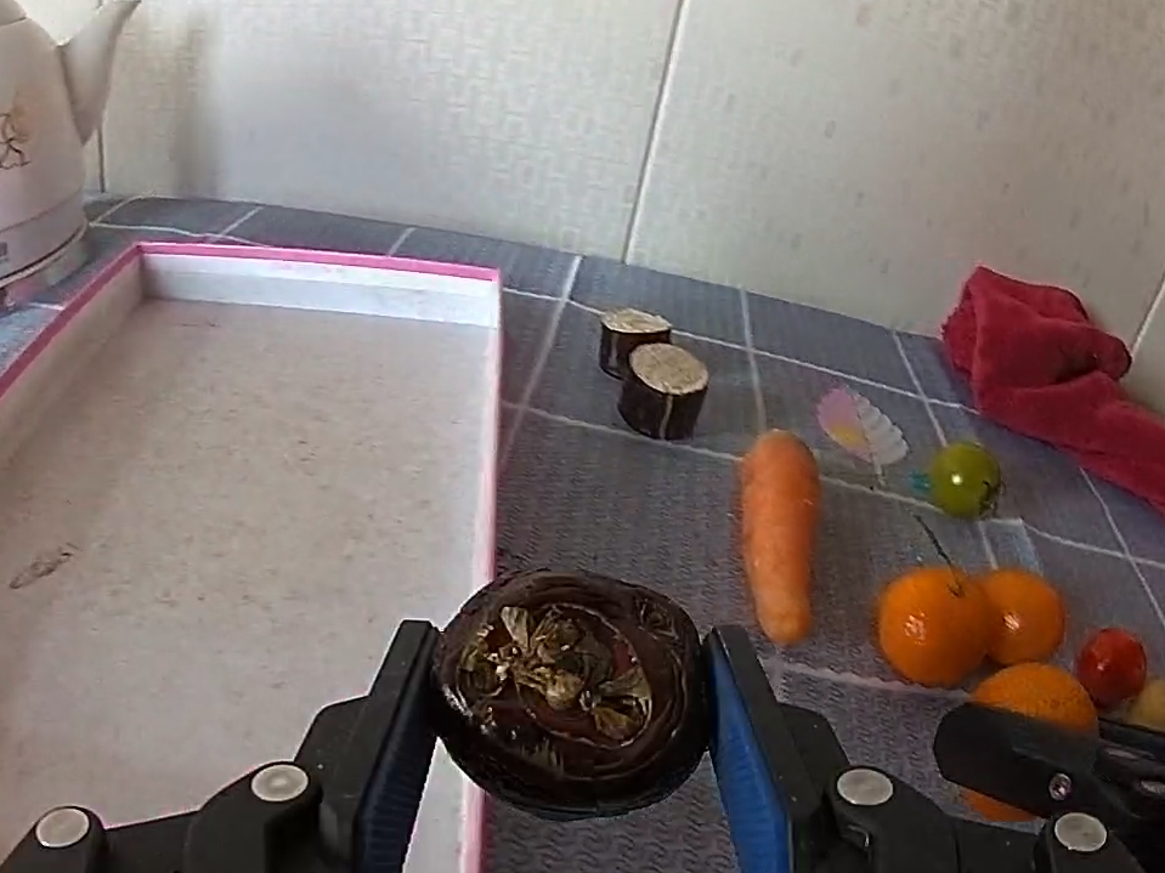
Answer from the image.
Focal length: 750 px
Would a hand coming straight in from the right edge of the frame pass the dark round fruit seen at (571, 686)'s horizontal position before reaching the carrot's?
no

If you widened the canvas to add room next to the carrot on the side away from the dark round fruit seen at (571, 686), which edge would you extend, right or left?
right

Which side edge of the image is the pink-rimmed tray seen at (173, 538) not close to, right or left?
right

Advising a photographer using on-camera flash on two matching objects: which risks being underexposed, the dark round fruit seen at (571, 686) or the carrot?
the carrot

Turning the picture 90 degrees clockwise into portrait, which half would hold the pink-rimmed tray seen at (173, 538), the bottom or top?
top

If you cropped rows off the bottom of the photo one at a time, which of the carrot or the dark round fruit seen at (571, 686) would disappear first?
the dark round fruit

